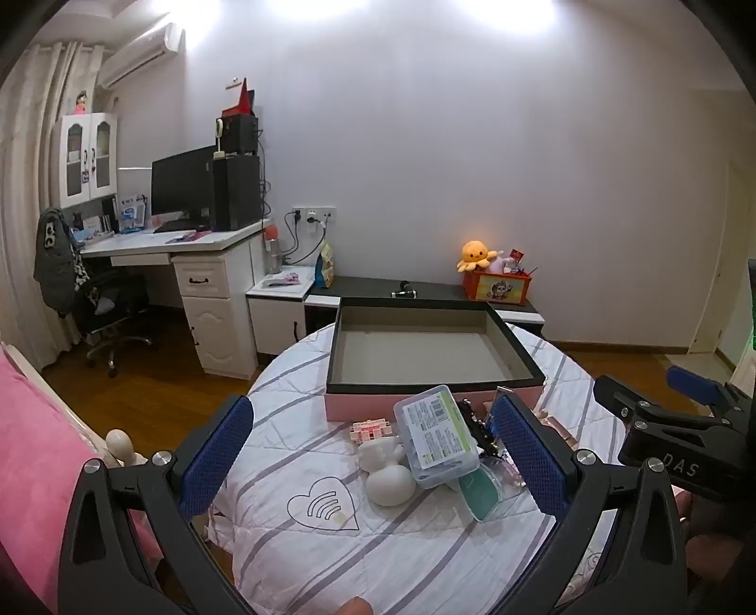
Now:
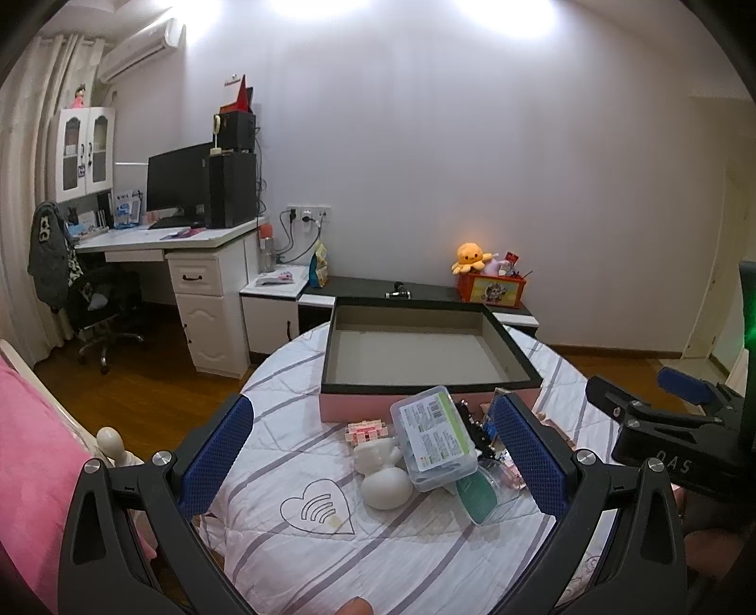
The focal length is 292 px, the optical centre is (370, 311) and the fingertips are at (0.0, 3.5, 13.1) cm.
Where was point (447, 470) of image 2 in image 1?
[448, 467]
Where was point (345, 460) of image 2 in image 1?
[351, 458]
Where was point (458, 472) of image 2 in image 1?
[459, 470]
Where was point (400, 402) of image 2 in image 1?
[403, 401]
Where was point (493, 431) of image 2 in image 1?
[495, 429]
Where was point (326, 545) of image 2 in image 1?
[331, 541]
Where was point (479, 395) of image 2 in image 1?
[482, 394]
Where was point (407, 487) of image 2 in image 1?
[410, 484]
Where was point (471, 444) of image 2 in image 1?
[473, 442]
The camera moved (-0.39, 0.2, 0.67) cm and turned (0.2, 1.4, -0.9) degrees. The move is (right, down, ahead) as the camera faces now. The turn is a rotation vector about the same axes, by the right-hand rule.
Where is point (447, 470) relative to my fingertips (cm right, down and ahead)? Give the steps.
Same point in image 1: (448, 467)
Lens distortion: too large to triangulate
Depth ≈ 21.0 cm
Right of the camera ≈ 6.3 cm
Down from the camera ≈ 13.2 cm
Offset = (right, down, depth) - fingertips = (6.3, 13.2, 21.0) - (0.0, 3.5, 13.1) = (6.3, 9.7, 7.9) cm
If I closed now, would that point be between the fingertips? no
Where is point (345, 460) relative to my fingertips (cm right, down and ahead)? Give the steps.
Same point in image 1: (351, 458)
Lens distortion: small
Corrected for the turn = (351, 458) rotated by (-0.2, -1.4, 0.9) degrees = (341, 459)
Parallax in x = 341 - 345 = -4 px, too small to triangulate
Depth ≈ 27.4 cm
Right of the camera ≈ -2.6 cm
Down from the camera ≈ 15.4 cm
Offset = (right, down, depth) - fingertips = (-2.6, 15.4, 27.4) - (0.0, 3.5, 13.1) = (-2.6, 11.9, 14.3) cm
If I closed now, would that point be between the fingertips? no
